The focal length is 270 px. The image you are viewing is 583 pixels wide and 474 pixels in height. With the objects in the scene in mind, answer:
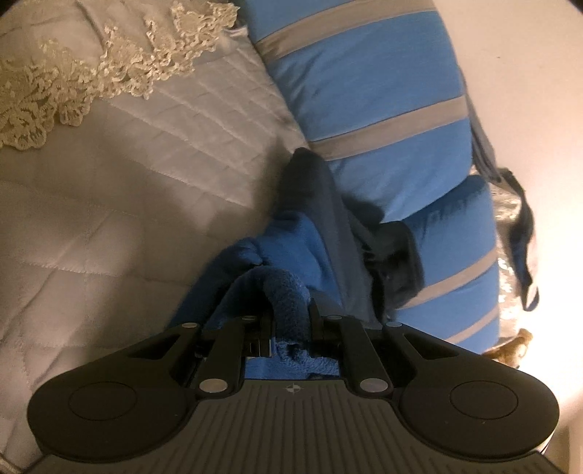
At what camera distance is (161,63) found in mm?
203

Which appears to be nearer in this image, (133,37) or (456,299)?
(133,37)

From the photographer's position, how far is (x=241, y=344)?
3.14 inches

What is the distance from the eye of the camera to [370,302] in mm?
479

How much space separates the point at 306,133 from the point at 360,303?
0.284m

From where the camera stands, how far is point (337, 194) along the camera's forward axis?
36.2 centimetres

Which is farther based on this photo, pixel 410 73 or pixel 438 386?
pixel 410 73

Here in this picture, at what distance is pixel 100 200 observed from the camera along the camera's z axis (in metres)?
0.148

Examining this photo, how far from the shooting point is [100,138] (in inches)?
5.91

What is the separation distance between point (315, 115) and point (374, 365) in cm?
40.3

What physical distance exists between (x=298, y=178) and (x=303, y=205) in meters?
0.051

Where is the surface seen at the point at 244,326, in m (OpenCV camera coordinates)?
(-0.018, 0.030, 0.095)

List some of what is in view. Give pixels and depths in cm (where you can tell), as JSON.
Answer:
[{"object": "wall", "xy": [539, 91]}, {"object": "quilt", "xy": [109, 204], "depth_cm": 15.4}]

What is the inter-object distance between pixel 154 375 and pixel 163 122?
0.717 feet

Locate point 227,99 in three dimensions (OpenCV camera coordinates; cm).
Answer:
(-8.0, -17.4, 28.7)

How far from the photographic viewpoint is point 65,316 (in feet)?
0.383

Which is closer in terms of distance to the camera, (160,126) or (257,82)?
(160,126)

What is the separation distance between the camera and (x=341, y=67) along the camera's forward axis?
0.333 metres
